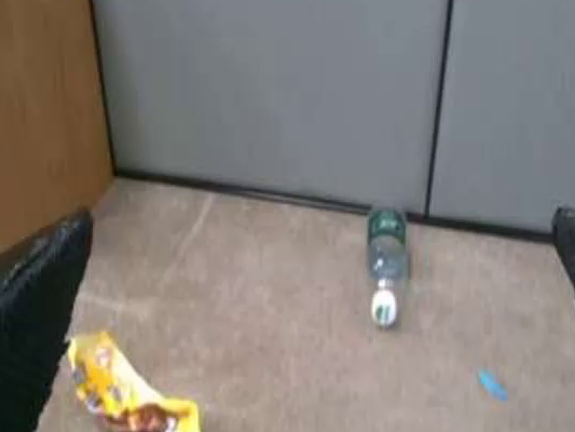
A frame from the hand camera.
The distance between the lens and the yellow crinkled snack wrapper near 136,407 is fifty-seven centimetres.
Between the yellow crinkled snack wrapper near 136,407 and pixel 197,92, the distance is forty-four centimetres.
Measured from the camera, pixel 375,424 is fifty-eight centimetres away.
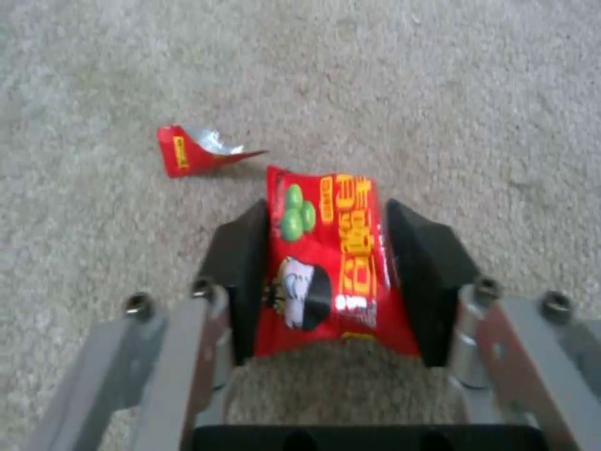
The distance between the lens and the torn red scrap near 188,151 is thirteen centimetres.
Between the torn red scrap near 188,151 and the red snack packet near 325,264, the distance is seven centimetres.
Measured from the camera, pixel 463,106 is fifteen centimetres away.
